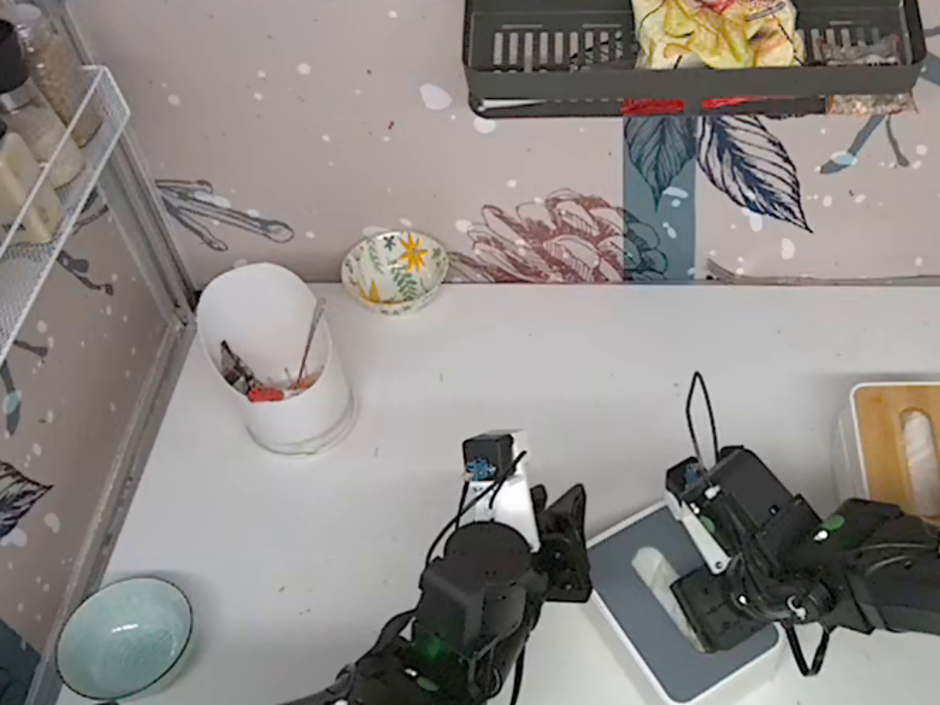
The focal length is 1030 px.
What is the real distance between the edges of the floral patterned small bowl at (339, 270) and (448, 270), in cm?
12.5
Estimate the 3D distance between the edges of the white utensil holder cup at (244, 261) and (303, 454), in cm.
20.2
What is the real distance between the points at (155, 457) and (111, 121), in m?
0.354
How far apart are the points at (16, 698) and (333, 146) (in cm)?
62.4
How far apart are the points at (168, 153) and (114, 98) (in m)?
0.188
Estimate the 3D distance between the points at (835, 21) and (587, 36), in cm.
23.0
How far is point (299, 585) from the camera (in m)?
0.982
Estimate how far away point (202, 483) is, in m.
1.074
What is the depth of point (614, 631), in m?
0.889
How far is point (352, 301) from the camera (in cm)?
117.3
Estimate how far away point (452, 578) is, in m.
0.654
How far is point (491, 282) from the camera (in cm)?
126.1
